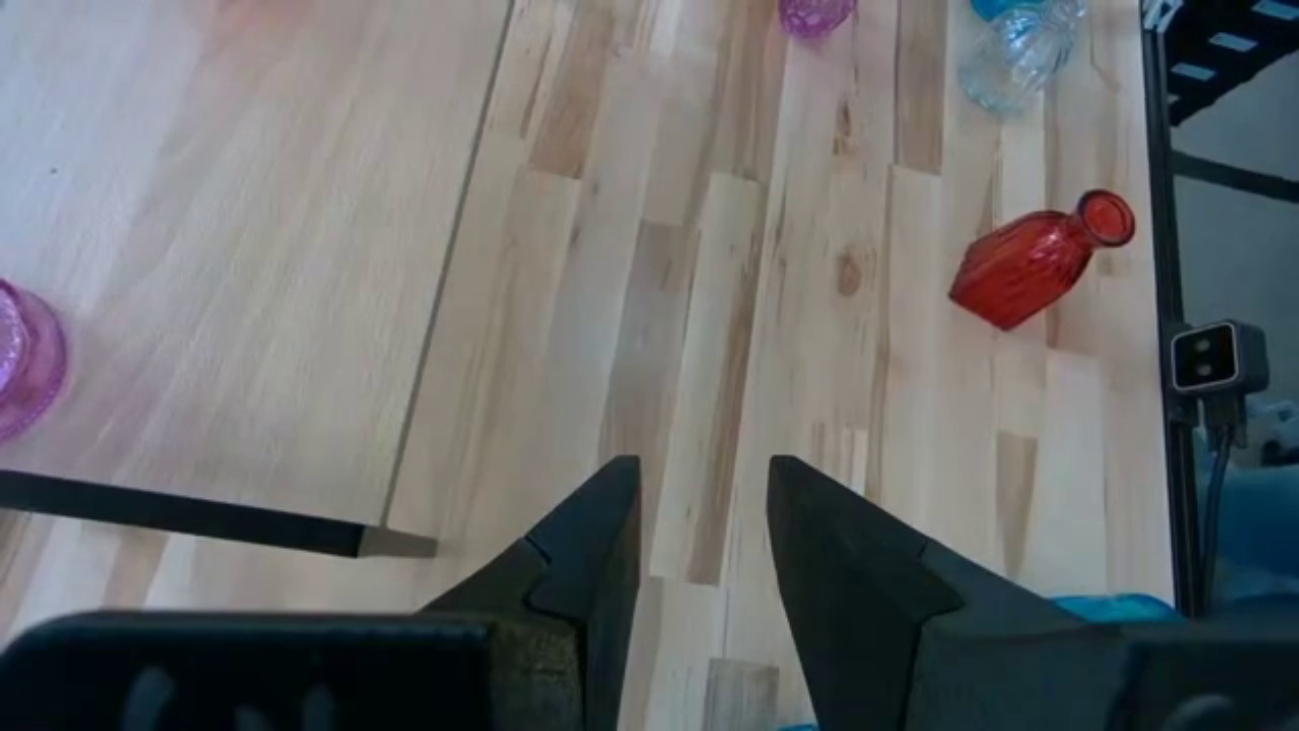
Is the 100 mm finger gap too small to fit the red vase at [1026, 262]? Reply YES or NO.
NO
To reach where the ribbed pink vase at [33, 346] sits, must the red vase at [1026, 262] move closer to the camera or farther from the camera?
Closer
Left or right: which way does the red vase at [1026, 262] travel to reach the ribbed pink vase at [33, 346] in this shot?
Left
